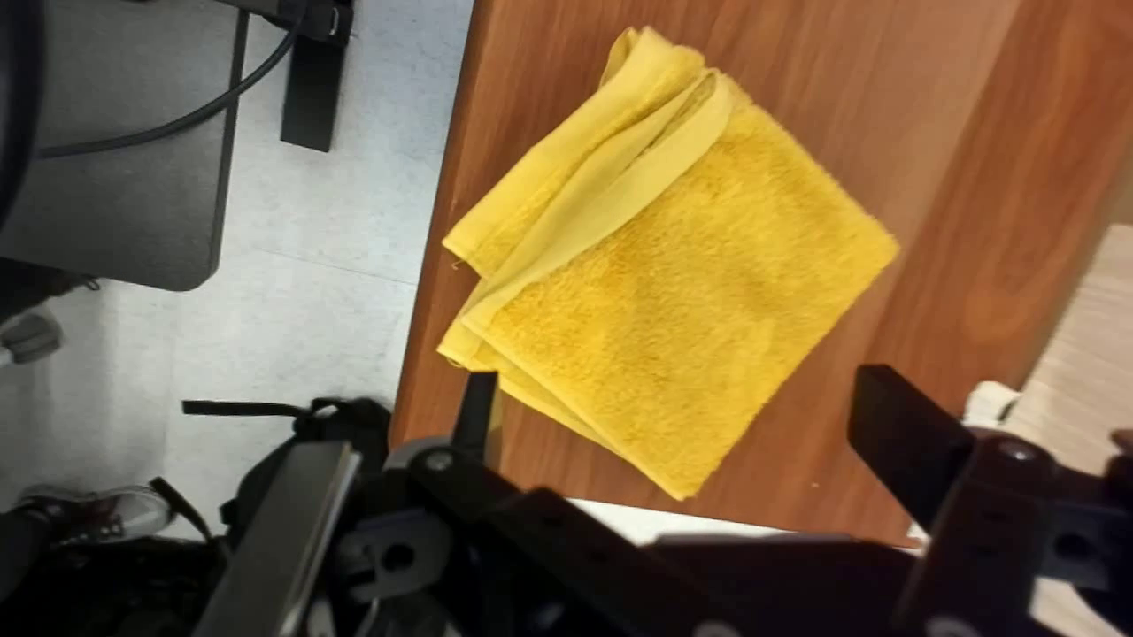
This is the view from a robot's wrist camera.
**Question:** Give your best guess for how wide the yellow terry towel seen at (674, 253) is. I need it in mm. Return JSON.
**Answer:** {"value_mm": 156}

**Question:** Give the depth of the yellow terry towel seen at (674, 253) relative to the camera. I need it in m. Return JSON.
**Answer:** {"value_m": 0.283}

